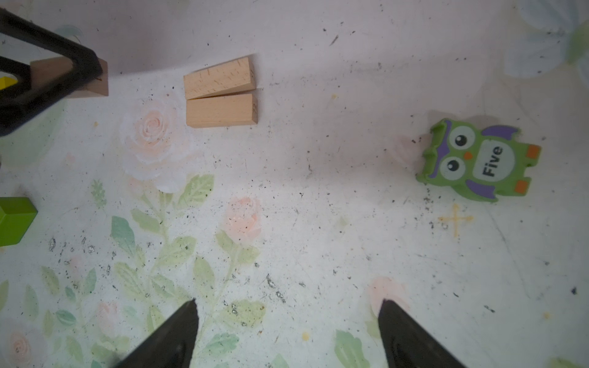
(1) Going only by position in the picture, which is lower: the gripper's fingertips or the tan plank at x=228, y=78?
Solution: The gripper's fingertips.
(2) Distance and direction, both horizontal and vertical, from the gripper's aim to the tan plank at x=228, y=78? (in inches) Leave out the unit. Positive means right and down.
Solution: [-2.3, -3.6]
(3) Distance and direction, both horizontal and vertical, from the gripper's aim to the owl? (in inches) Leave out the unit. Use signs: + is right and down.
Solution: [5.8, -1.5]
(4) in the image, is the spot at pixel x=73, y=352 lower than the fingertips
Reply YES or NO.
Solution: YES.
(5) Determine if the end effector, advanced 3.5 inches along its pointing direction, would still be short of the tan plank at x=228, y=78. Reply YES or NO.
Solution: YES.
